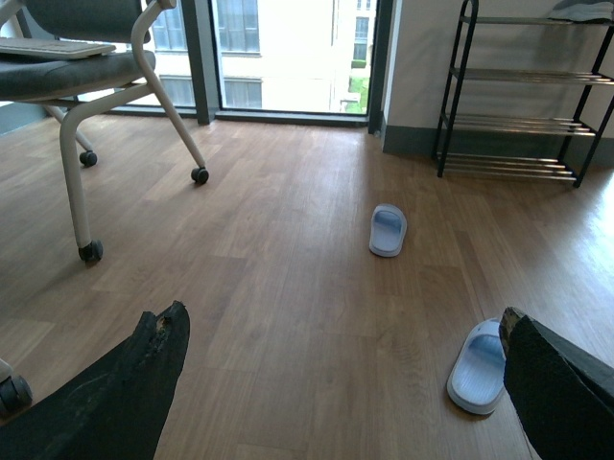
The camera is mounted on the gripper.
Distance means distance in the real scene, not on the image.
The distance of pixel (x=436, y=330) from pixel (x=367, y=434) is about 0.263 m.
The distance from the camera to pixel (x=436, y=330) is 0.752 m.
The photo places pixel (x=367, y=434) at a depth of 0.584 m.
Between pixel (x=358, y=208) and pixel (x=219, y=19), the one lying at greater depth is pixel (x=219, y=19).
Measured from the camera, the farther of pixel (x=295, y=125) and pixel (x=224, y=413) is pixel (x=295, y=125).
